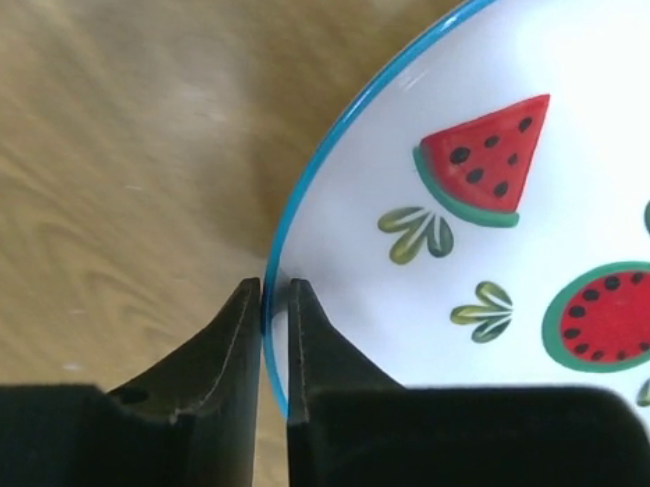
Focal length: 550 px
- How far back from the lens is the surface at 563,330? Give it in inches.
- 7in
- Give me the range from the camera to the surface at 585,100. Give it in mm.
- 138mm
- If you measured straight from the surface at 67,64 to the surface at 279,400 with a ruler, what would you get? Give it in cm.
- 12cm
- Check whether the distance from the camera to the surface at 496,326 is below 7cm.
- nope
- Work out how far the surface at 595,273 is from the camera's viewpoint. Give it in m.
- 0.17m
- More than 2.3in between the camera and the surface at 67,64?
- yep
